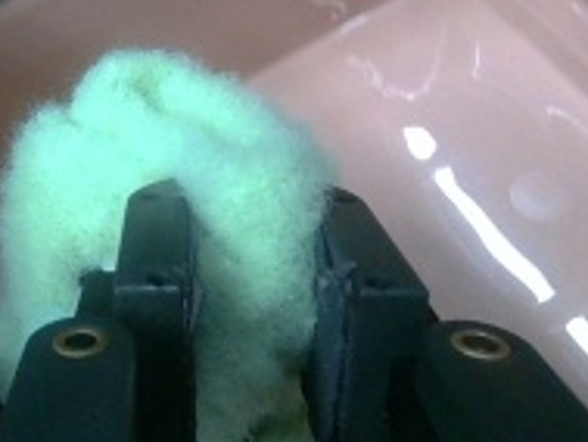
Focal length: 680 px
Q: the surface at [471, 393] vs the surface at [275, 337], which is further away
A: the surface at [275, 337]
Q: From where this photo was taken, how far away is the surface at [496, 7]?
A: 23.5 cm
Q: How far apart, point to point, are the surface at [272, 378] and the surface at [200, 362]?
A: 1.0 cm
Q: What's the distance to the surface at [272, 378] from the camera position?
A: 9.1 cm
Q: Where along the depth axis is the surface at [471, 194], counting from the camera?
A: 21.0 cm
